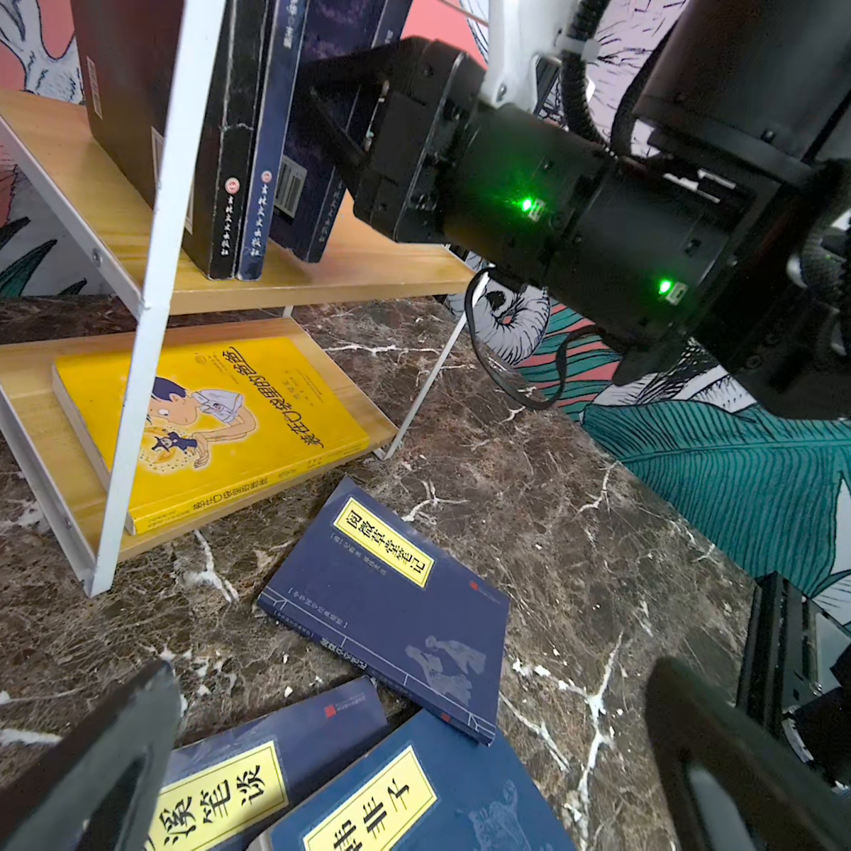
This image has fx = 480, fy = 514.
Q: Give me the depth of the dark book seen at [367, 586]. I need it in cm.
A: 38.0 cm.
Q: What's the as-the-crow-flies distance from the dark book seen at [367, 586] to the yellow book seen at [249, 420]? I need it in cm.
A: Roughly 15.9 cm.
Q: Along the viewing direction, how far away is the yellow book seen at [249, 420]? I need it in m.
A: About 0.398 m.
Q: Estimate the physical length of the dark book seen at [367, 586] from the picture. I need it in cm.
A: Looks like 18.3 cm.
